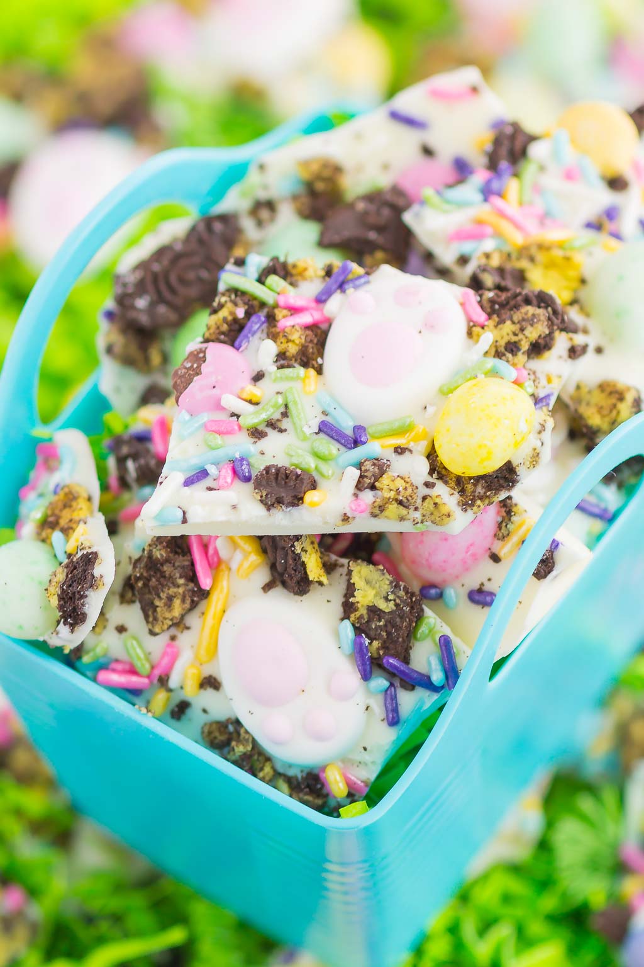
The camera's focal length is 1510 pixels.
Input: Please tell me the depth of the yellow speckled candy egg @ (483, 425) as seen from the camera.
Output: ~25.0cm
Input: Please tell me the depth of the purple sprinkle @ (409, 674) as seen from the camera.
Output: ~26.4cm
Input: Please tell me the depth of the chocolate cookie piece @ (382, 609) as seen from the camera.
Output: ~26.5cm
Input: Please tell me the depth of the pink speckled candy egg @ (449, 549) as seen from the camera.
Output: ~27.4cm
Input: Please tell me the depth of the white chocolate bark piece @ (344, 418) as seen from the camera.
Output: ~26.4cm
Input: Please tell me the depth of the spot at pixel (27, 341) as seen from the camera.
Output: ~29.2cm
